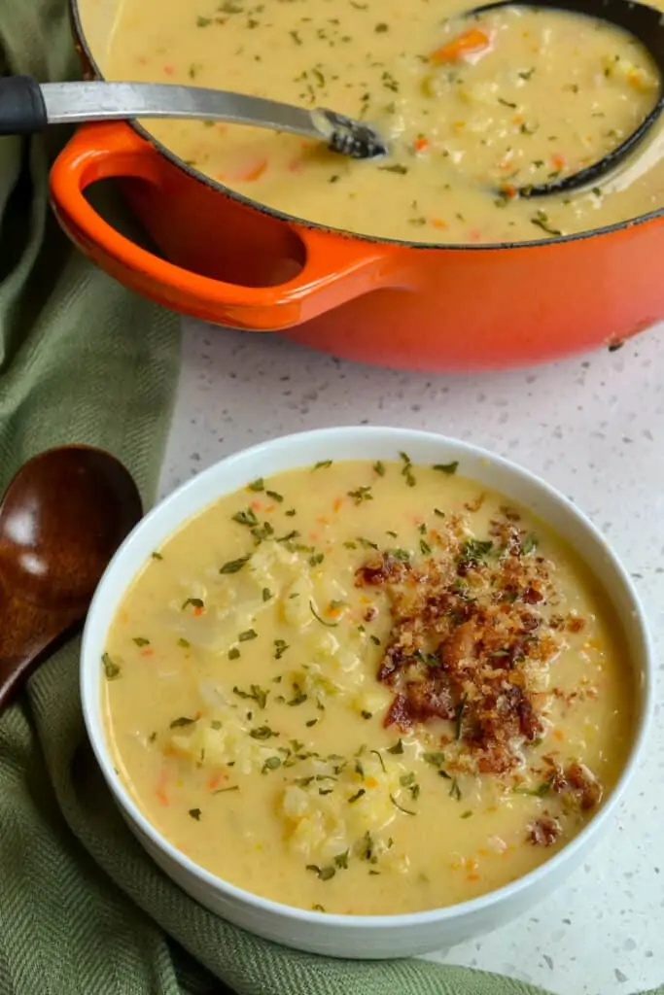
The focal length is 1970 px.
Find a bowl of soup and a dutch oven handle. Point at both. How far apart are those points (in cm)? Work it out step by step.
Bowl of soup: pixel (367, 690), depth ≈ 54.0 cm
Dutch oven handle: pixel (185, 287), depth ≈ 55.7 cm
Difference across the image ≈ 12.4 cm
Depth difference = 55.7 − 54.0 = 1.7 cm
Straight-line distance = √(difference across the image² + depth difference²) = √(12.4² + 1.7²) = 12.5 cm
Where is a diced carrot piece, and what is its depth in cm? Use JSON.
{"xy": [462, 46], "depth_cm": 67.6}
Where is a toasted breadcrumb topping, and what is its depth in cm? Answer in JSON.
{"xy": [478, 654], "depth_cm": 54.6}
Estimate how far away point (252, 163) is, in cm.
63.2
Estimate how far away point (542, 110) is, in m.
0.664
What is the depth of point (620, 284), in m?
0.594
